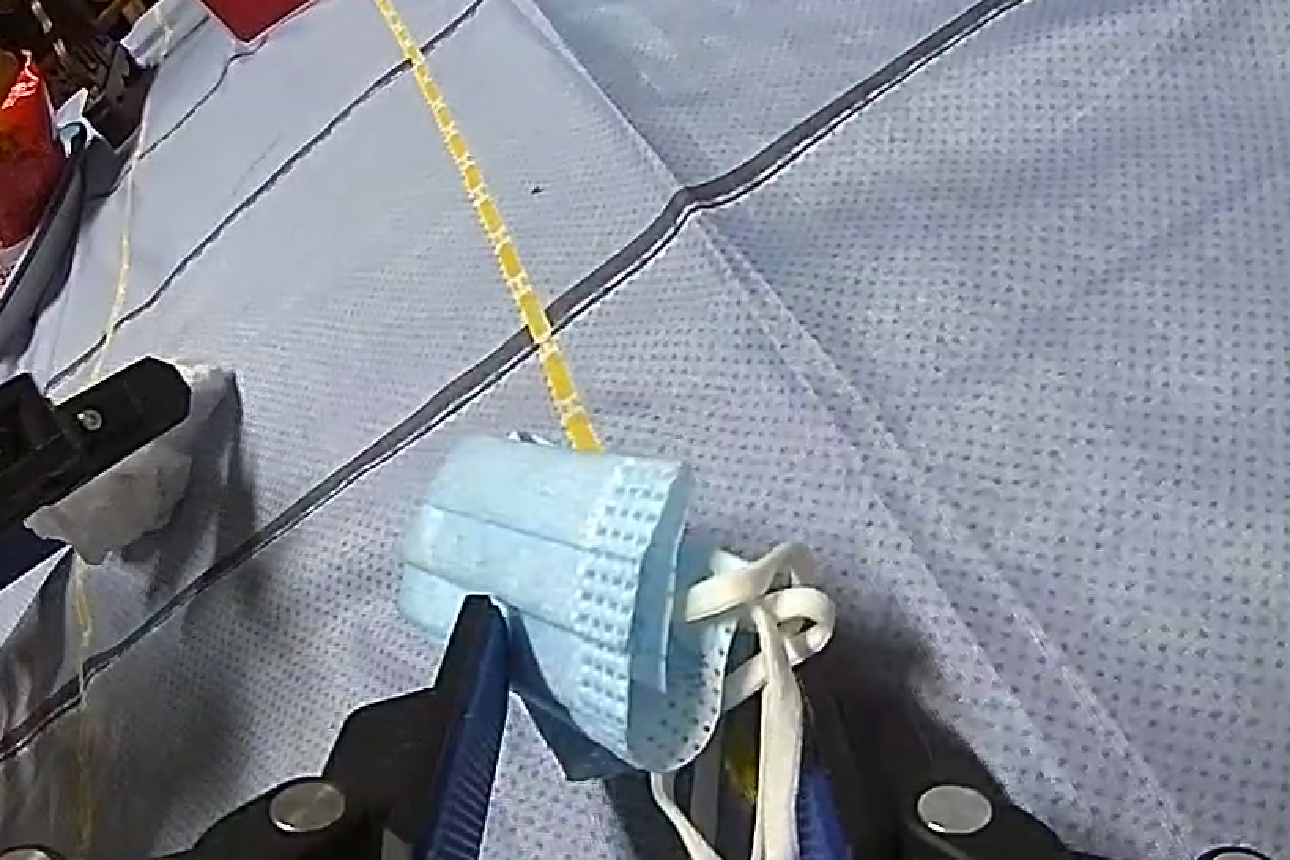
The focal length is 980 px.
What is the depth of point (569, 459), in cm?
12.6
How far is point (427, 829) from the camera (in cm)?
7.9
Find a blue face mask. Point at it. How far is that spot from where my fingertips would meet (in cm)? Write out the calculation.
Where the fingertips would meet: at (645, 650), depth ~ 12.9 cm
Blue face mask: at (547, 530), depth ~ 11.8 cm
Ahead = object depth - fingertip depth = 11.8 - 12.9 = -1.1 cm
Right of the fingertips ~ -1.2 cm
Down from the fingertips ~ -1.8 cm
Straight-line distance = sqrt(ahead**2 + right**2 + down**2) = sqrt((-1.1)**2 + (-1.2)**2 + (-1.8)**2) = 2.4 cm
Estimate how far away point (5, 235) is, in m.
0.42
